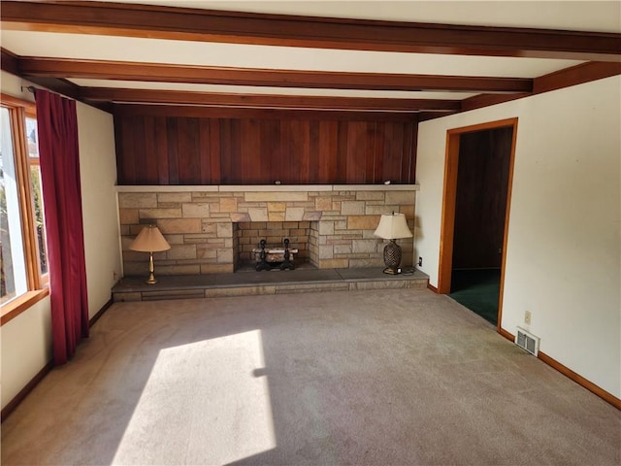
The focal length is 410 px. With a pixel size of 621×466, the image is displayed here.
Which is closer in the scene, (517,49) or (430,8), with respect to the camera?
(430,8)

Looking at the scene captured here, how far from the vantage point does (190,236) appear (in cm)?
532

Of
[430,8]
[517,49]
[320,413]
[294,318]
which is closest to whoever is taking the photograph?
[430,8]

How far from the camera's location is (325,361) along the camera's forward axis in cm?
341

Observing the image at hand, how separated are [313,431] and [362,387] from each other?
2.02 ft

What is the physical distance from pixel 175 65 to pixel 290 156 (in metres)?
2.57

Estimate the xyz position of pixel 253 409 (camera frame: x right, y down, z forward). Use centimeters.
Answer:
(-38, 117, 275)

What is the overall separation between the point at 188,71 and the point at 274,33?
1.33 meters

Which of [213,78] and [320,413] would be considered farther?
[213,78]

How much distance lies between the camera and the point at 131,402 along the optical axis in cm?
280

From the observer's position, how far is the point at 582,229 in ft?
9.95

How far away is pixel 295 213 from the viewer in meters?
5.53

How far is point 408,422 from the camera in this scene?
2609 mm

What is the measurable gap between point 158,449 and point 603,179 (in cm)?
334

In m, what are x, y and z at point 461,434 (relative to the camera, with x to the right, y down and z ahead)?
(0.91, 1.22, 2.50)

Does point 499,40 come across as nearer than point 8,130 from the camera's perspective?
Yes

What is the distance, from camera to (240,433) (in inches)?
98.3

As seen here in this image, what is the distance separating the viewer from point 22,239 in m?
3.04

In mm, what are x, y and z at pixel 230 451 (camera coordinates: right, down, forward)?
(-453, 1239, 2342)

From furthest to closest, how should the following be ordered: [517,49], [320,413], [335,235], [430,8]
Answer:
[335,235] → [320,413] → [517,49] → [430,8]

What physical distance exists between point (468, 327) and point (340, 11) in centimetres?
330

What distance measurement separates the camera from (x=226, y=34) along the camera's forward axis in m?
2.01

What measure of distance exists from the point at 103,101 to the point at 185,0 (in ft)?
10.3
